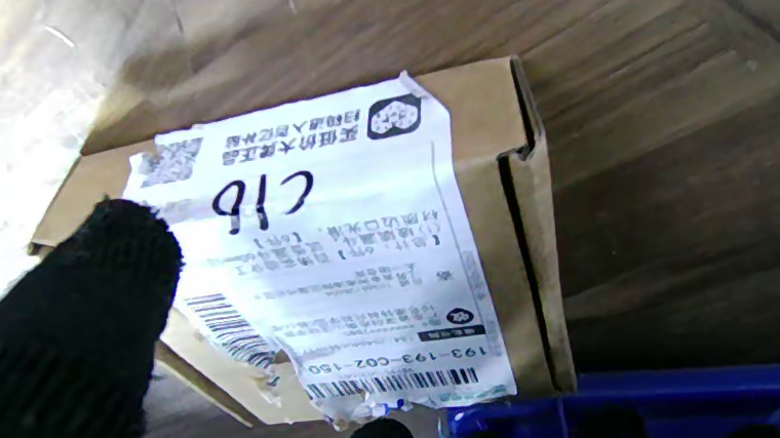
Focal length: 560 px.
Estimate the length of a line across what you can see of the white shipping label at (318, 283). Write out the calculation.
True size ≈ 8.2 cm
Opposite edges: (275, 108), (351, 415)
Apparent size = sqrt((351 - 275)^2 + (415 - 108)^2) = 316 px
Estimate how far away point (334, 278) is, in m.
0.116
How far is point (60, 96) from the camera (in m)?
0.127
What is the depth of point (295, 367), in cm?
13.6
